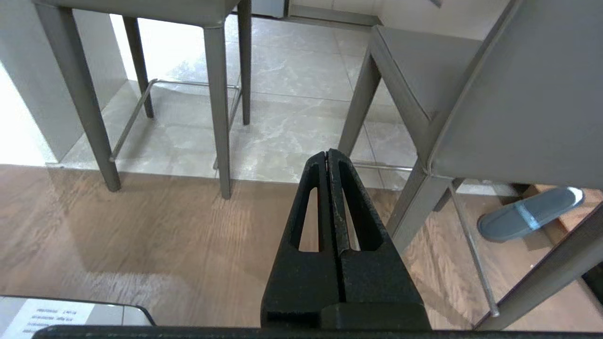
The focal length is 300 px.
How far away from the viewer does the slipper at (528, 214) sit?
Close to 96.3 centimeters.
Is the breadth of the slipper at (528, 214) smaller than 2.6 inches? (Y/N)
N
